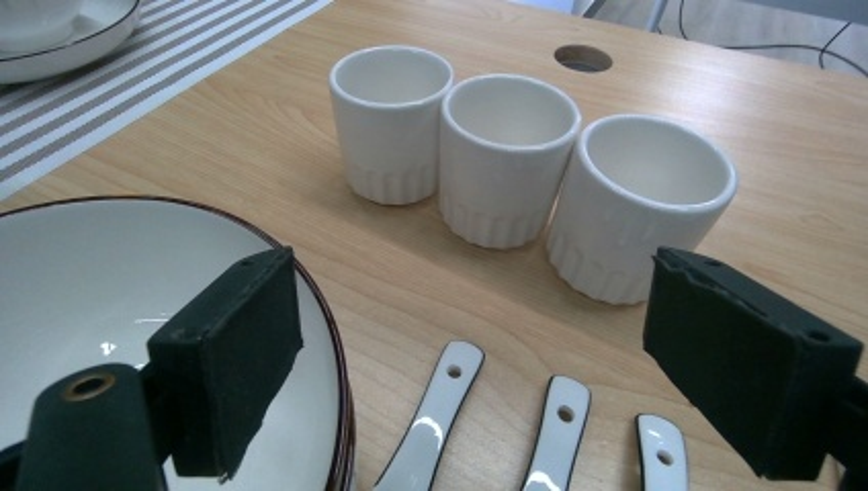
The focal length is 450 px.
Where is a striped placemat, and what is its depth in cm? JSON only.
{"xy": [64, 111], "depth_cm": 30.8}
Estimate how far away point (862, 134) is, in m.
0.317
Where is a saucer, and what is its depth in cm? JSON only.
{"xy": [33, 66], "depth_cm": 30.3}
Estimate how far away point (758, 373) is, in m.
0.068
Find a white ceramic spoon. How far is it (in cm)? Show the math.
Position in the image: (461, 363)
Endpoints: (416, 413), (449, 430)
Apparent span = √((449 - 416)² + (430 - 413)²) = 37 px
Actual span ≈ 1.4 cm
Distance = focal length × actual span / apparent span = 450 × 1.4 / 37 = 17.0 cm
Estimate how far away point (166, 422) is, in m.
0.061
